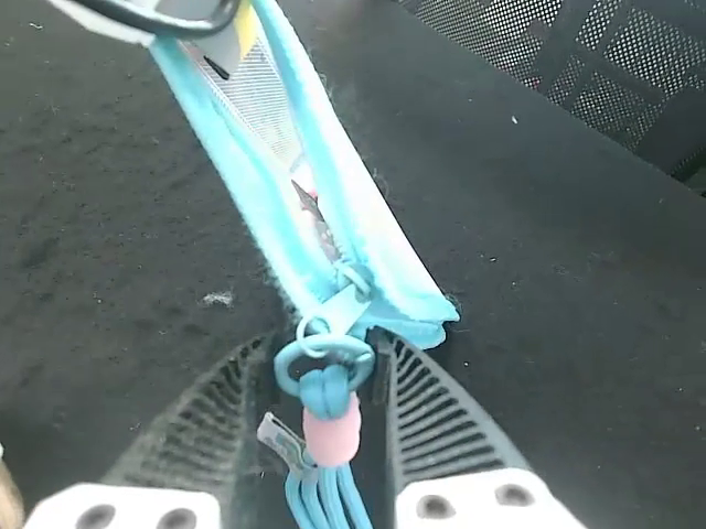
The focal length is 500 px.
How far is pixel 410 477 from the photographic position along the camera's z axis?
0.088 m

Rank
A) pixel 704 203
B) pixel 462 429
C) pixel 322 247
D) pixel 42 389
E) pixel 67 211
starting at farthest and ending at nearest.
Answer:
pixel 704 203
pixel 67 211
pixel 42 389
pixel 322 247
pixel 462 429

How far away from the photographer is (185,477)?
85 millimetres

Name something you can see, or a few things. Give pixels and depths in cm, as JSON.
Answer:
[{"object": "slider", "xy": [353, 281], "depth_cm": 15.0}, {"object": "pink bead", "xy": [330, 430], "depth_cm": 13.9}]

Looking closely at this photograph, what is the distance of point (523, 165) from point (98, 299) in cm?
33.6

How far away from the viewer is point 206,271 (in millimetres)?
320

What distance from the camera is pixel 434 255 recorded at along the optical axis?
13.64 inches

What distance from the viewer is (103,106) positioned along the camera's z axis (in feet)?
1.312

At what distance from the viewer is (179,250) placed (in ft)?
1.074

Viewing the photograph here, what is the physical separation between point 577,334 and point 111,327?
0.936 ft

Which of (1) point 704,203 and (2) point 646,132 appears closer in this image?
(1) point 704,203

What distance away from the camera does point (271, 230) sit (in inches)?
5.81

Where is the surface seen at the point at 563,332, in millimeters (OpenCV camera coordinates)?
(139, 48, 323)

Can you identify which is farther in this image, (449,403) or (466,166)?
(466,166)

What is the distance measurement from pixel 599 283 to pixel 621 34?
0.322 meters

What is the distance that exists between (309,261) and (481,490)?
8.4cm

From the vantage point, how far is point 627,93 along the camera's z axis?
1.794ft

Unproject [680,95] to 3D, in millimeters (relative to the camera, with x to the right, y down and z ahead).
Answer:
(342, -168, 513)
